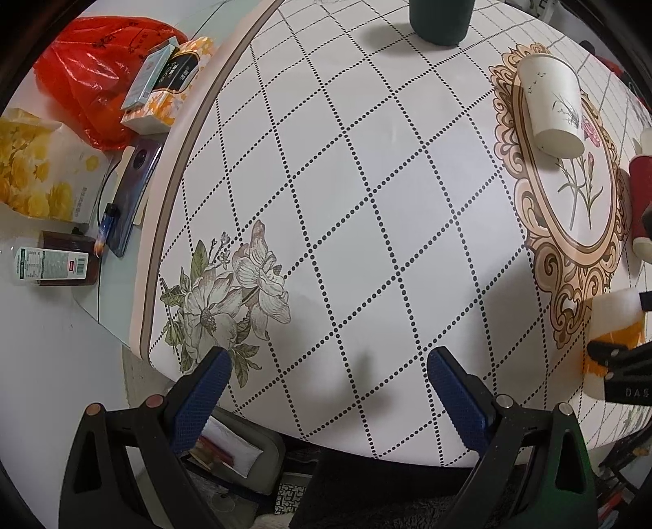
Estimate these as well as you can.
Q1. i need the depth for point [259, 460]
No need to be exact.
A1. 52cm

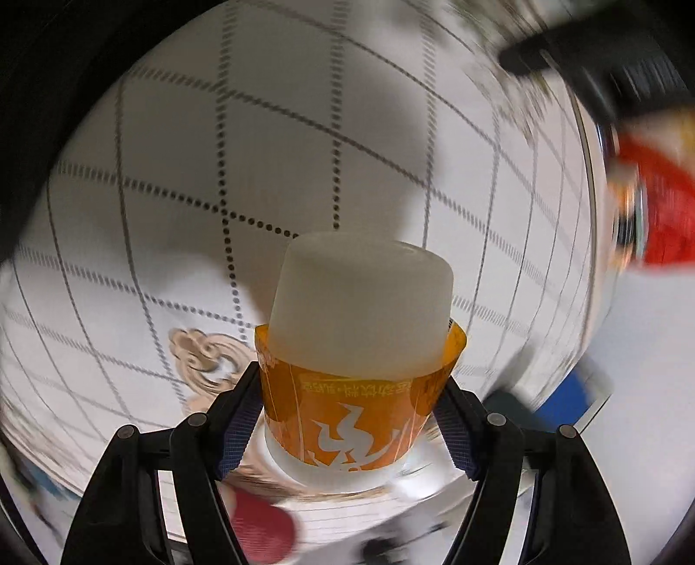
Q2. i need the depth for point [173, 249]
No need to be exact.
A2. 12cm

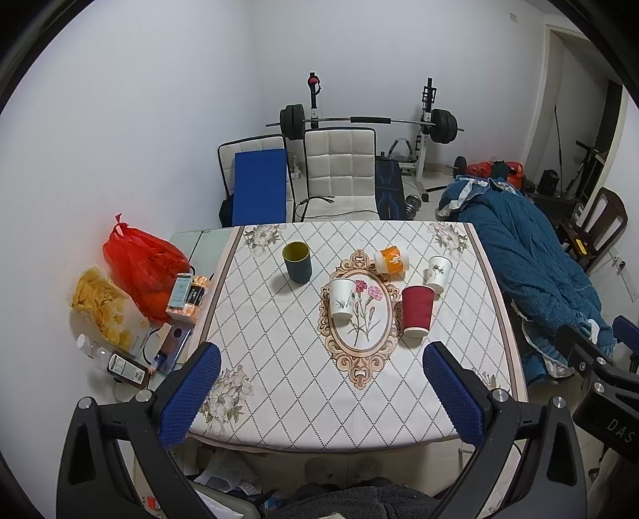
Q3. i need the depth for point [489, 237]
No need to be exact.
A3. 132cm

